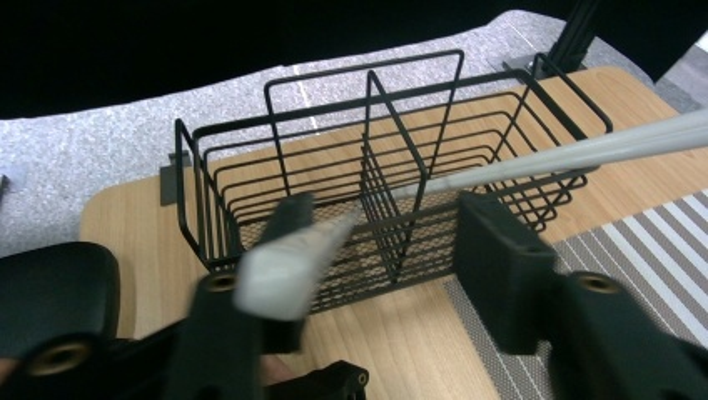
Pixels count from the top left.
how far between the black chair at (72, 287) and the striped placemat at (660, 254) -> approximately 451 millimeters
